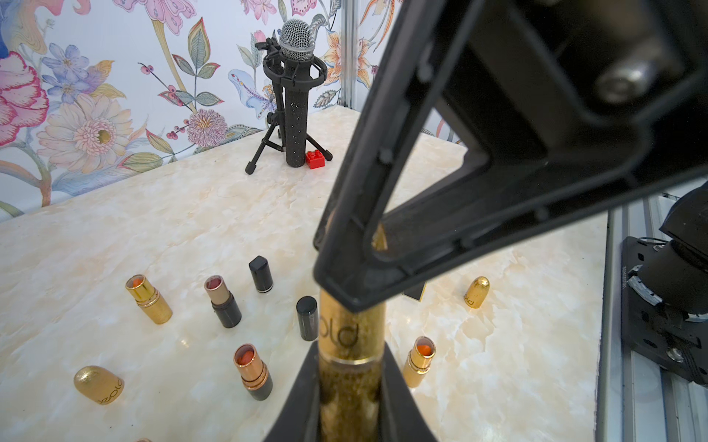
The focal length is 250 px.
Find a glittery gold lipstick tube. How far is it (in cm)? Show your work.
Location: (151, 301)
Endpoints: (130, 278), (168, 319)
Span in pixels = sqrt((168 - 130)^2 + (319 - 278)^2) = 56 px
Real span ≈ 5.8 cm
Distance from the camera = focal length * real span / span in pixels = 250 * 5.8 / 56 = 25.9 cm
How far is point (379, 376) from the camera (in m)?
0.074
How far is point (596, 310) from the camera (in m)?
0.294
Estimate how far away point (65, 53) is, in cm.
37.9
